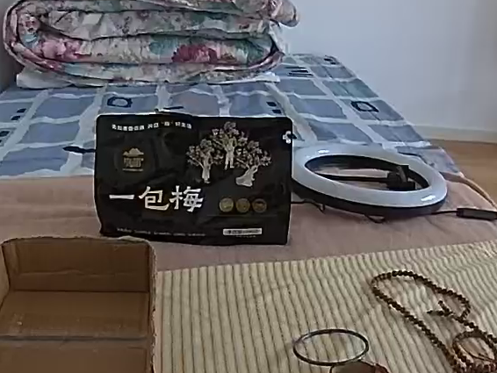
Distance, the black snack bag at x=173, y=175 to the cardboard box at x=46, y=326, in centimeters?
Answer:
About 23.9 centimeters
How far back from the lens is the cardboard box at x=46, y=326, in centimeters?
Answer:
About 50.1 centimeters
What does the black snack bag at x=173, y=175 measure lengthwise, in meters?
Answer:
About 0.232 meters
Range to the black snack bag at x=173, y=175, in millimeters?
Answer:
About 639 millimeters
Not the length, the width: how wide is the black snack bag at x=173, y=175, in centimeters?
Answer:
About 15.0 centimeters
